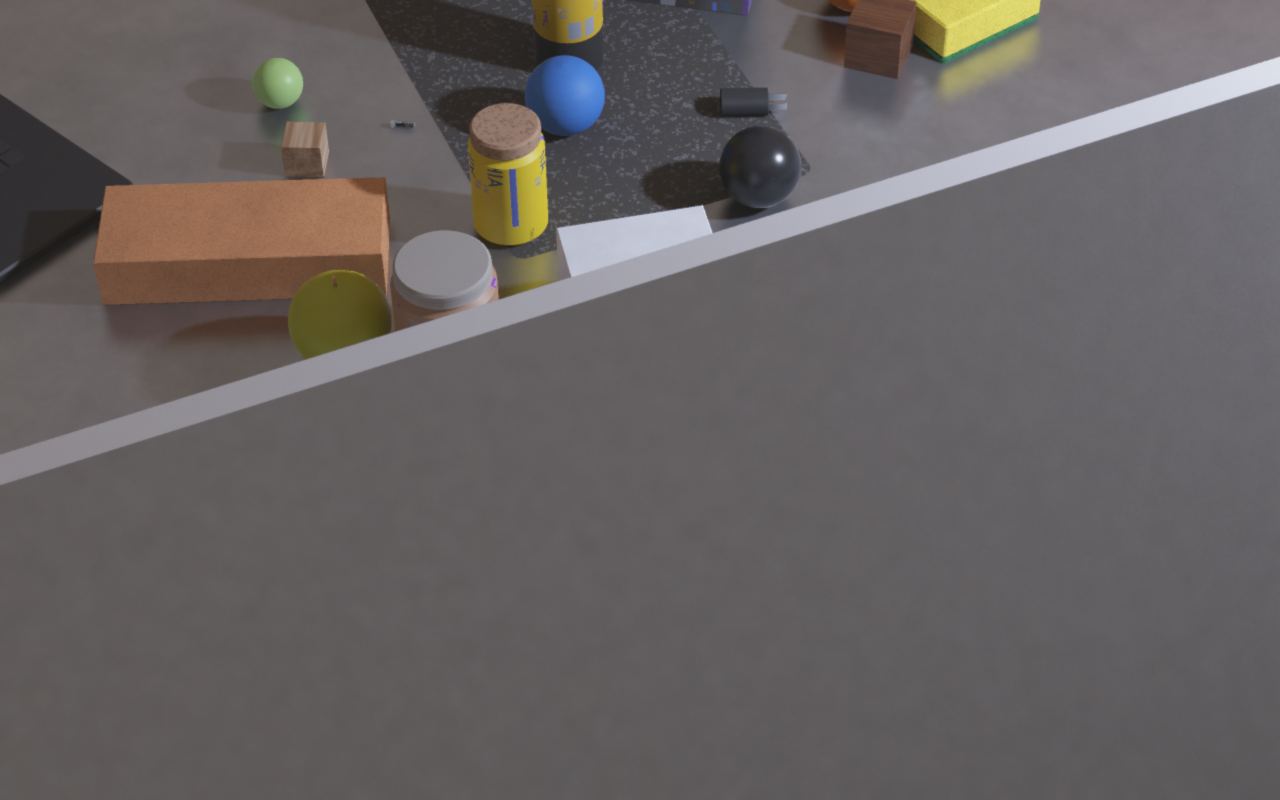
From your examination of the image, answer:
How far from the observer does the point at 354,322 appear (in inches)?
74.06

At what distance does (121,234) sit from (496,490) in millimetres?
673

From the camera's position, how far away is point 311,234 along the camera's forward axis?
6.456 ft

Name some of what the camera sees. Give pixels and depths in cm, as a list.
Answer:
- block [880, 36]: 213.9 cm
- box [238, 238]: 196.5 cm

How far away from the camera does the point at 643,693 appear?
5.270 ft

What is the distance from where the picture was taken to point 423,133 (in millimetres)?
2121

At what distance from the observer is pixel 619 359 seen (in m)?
1.377

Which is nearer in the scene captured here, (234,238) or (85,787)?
(85,787)

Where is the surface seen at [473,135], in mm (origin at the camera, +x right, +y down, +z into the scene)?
(-130, -206, 1957)

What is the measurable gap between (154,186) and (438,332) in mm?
758

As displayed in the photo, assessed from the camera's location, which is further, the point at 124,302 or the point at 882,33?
the point at 882,33

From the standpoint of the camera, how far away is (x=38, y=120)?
2.118 meters

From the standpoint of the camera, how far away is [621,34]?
2.210m

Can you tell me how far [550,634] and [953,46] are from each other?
0.852 meters

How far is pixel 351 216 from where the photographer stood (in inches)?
78.02

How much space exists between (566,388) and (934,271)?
0.228m

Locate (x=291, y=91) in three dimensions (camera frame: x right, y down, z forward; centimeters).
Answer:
(-29.4, -26.1, 212.1)

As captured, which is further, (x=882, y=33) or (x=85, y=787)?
(x=882, y=33)
